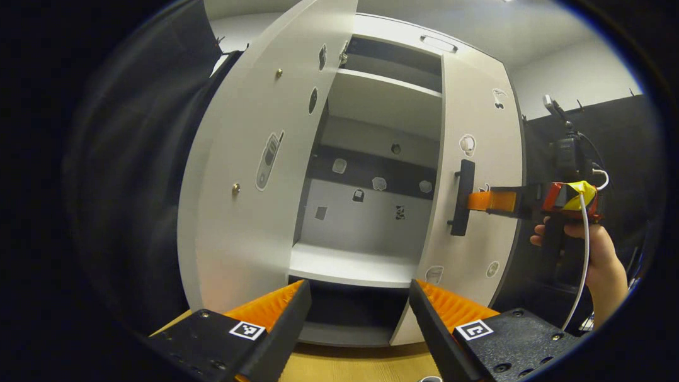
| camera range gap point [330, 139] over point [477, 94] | 27.4 cm |
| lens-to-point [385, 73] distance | 50.7 cm |
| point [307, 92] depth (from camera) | 21.1 cm |
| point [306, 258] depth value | 41.4 cm |
